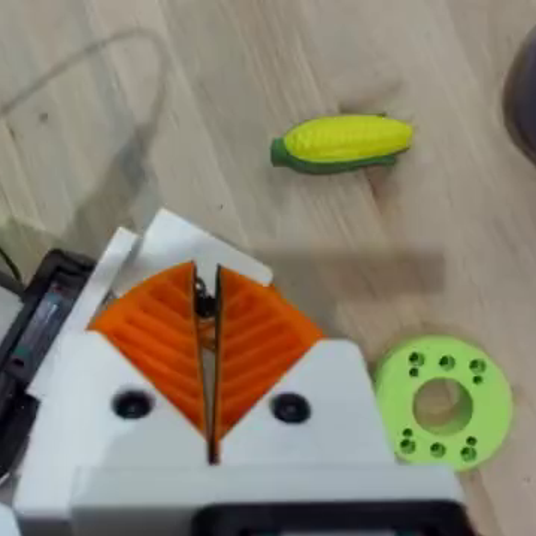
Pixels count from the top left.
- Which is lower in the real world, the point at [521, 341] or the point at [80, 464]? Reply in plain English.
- The point at [521, 341] is lower.
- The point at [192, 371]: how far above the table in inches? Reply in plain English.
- It's 11.2in up.
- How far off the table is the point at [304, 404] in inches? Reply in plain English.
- Its height is 11.4in.
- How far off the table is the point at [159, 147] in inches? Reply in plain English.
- Its height is 0.0in.
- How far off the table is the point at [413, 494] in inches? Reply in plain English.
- It's 12.1in up.
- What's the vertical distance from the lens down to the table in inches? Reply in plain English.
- The camera is at 15.1in.
